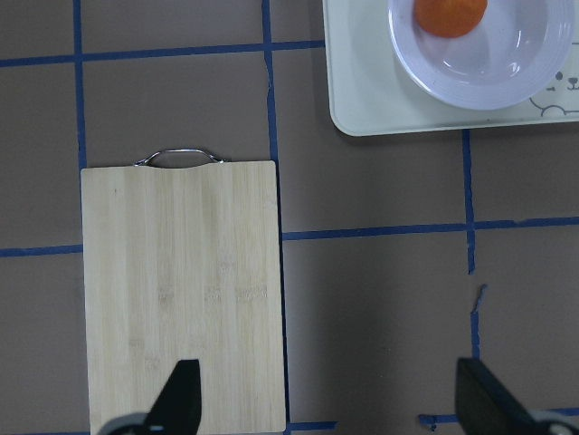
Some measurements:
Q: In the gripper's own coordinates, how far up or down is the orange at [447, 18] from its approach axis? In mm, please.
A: up 245 mm
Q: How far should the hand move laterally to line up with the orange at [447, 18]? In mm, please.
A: right 159 mm
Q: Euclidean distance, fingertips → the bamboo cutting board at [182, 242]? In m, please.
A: 0.391 m
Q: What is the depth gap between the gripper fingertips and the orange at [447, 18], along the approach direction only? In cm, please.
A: 33.9 cm
